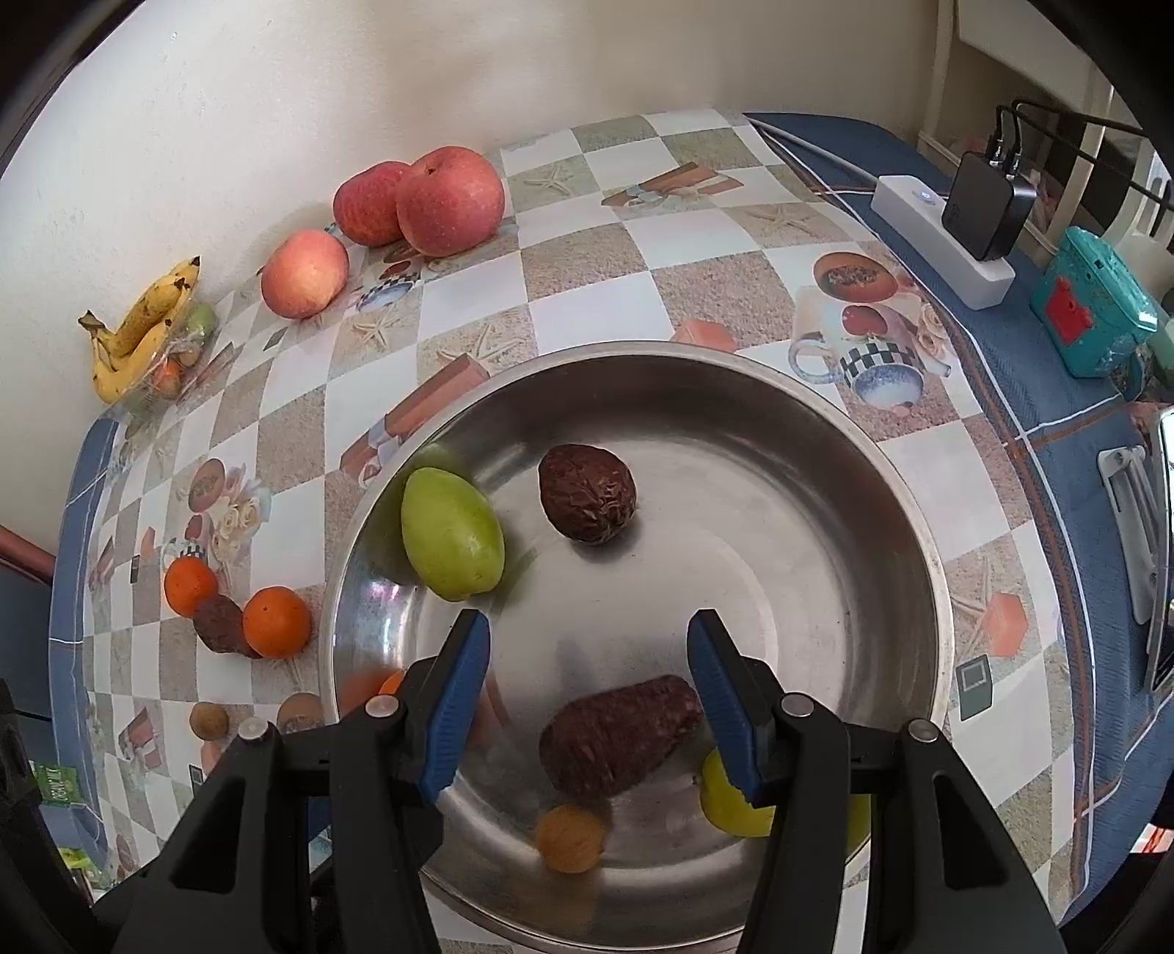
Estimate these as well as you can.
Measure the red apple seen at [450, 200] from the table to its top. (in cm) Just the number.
5.4
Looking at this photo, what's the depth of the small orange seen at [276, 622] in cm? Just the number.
16.6
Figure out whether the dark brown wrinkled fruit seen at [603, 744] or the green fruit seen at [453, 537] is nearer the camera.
dark brown wrinkled fruit
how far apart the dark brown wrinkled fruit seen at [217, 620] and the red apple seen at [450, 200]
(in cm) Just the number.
27.3
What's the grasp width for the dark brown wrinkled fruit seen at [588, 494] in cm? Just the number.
3.5
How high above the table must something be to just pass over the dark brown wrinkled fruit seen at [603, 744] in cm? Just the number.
2.7
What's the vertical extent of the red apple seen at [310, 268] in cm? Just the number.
5.2
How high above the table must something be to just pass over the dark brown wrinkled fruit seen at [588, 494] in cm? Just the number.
2.1
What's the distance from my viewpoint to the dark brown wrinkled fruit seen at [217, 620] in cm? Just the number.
17.2
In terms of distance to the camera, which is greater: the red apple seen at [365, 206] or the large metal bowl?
red apple
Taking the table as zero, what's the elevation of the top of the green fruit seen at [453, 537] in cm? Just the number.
3.1
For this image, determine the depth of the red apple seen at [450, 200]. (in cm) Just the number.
22.0
